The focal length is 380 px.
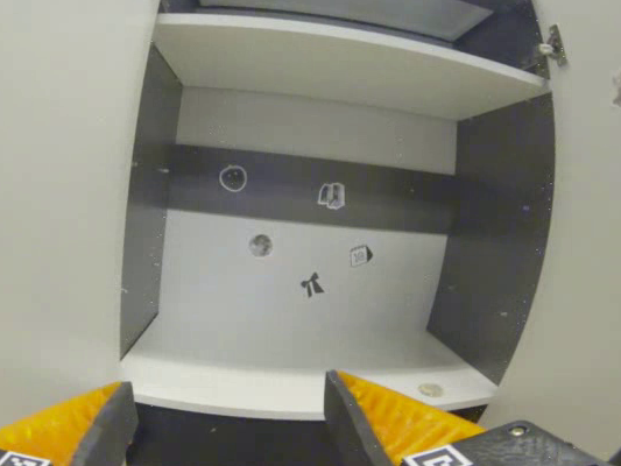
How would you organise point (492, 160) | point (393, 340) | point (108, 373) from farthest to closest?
point (393, 340)
point (492, 160)
point (108, 373)

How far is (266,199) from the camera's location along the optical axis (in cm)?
57.9

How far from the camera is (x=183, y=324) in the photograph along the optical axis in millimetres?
600

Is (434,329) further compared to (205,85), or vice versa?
(434,329)

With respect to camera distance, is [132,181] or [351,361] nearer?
[132,181]

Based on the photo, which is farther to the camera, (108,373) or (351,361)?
(351,361)

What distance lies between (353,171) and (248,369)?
0.37 metres

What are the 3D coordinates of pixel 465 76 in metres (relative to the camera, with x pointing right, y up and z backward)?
(0.203, 0.205, -0.394)

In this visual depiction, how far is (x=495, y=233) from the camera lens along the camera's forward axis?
0.52m

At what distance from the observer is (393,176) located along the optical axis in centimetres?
60.4

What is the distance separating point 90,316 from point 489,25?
2.373ft

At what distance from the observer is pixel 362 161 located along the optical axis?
59.1cm

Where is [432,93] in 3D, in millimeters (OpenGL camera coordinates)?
(184, 213, -478)

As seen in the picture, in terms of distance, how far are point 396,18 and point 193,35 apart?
416mm

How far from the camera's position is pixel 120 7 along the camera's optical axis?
203 mm

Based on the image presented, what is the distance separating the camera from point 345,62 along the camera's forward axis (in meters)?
0.40

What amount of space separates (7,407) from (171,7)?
0.47 m

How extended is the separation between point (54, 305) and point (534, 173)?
1.789 ft

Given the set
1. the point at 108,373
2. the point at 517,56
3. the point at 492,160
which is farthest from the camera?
the point at 492,160

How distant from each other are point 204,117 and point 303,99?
0.529 ft

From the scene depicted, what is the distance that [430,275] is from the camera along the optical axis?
25.74 inches

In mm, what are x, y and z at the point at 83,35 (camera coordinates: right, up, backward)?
(-132, 137, -164)

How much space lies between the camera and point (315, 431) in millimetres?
580
